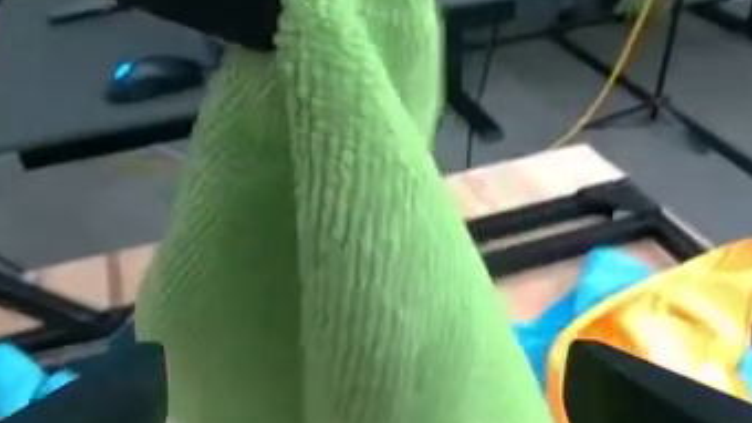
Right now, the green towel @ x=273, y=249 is 1.2 inches from the gripper tips.
